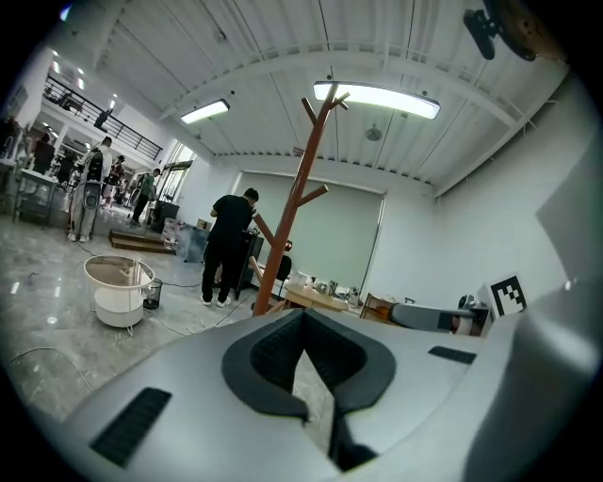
Tell me how far into the scene the surface at (x=195, y=147) sits, measured from the camera. I need it in meters. Digits only.
2.75
Tell me which of the surface at (x=425, y=184) and the surface at (x=233, y=231) sits nearer to the lens.
surface at (x=233, y=231)
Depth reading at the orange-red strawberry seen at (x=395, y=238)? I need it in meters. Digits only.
Orange-red strawberry not found.
Give the pixel coordinates of a stand.
(x=287, y=226)
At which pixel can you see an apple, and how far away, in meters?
Apple not visible.
